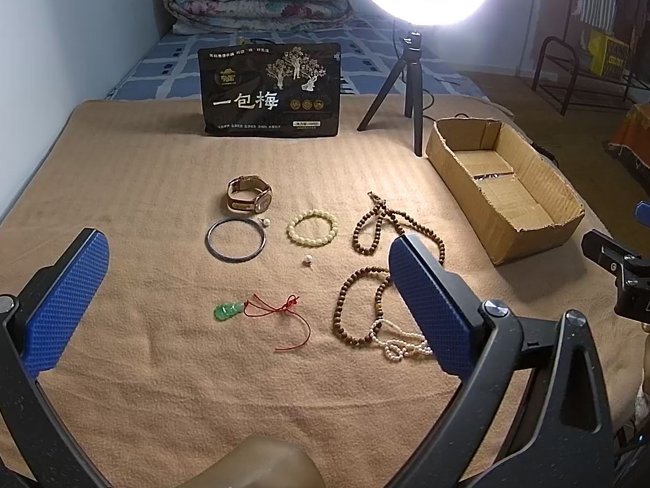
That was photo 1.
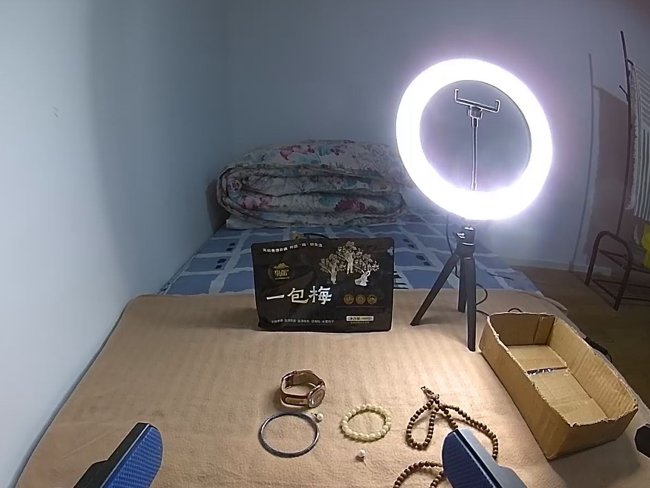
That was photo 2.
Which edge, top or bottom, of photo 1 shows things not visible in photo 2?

bottom

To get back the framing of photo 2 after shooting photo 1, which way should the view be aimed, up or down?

up

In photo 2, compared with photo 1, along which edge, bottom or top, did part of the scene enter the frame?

top

